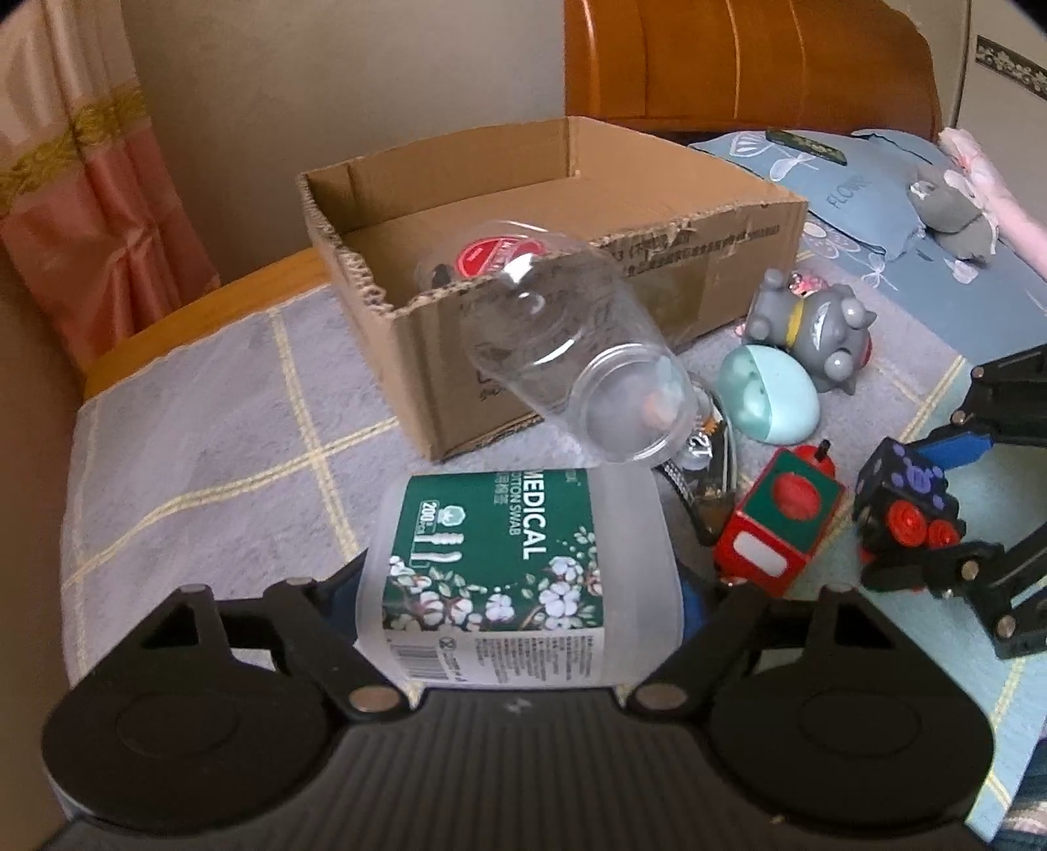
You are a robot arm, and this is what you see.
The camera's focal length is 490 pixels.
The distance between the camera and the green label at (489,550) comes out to 11.7 centimeters.
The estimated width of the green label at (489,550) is 5.1 centimeters.
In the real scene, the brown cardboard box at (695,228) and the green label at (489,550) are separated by 16.3 centimeters, point to point.
